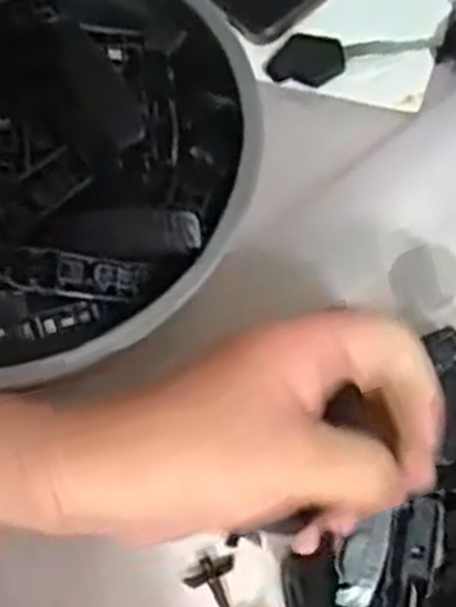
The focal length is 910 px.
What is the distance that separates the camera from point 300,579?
336 mm

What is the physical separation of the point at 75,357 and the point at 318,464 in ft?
0.39

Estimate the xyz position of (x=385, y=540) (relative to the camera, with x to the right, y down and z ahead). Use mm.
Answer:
(59, 89, 330)

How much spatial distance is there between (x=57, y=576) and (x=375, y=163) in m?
0.22

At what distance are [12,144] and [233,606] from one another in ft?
0.65

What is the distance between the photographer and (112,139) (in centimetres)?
35.4

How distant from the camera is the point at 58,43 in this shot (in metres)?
0.38

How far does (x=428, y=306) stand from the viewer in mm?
396

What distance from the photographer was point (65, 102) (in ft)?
1.22

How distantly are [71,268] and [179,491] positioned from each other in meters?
0.12

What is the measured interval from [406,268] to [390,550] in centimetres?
13.1

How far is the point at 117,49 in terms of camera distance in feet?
1.24

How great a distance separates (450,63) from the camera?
431 mm

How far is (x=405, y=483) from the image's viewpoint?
11.12 inches

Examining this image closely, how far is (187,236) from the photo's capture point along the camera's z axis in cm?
34.4

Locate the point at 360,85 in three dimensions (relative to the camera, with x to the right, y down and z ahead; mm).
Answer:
(62, -101, 436)

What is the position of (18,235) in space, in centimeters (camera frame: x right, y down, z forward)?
(-7.5, -2.4, 34.9)
